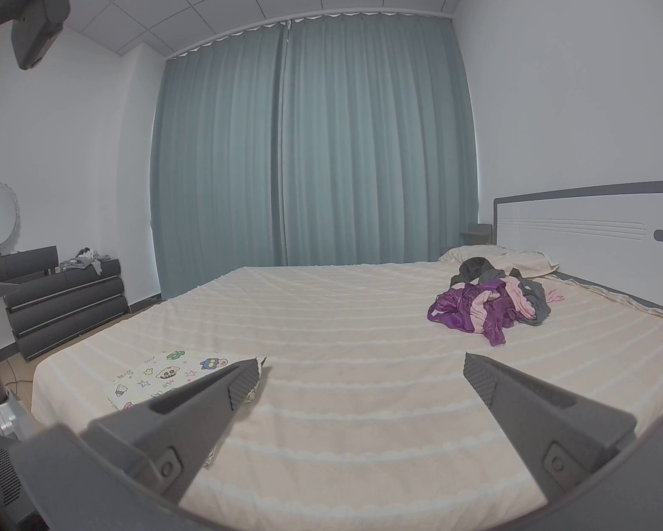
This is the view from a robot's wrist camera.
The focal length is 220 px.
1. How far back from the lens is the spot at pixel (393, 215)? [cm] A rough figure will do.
172 cm
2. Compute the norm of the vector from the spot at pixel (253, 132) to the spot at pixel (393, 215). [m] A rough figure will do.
1.45 m
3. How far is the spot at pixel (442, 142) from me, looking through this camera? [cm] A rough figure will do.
157 cm
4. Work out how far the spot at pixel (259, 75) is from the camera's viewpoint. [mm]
1615 mm
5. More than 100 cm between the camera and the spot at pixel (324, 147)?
yes
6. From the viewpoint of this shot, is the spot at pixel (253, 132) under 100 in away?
yes
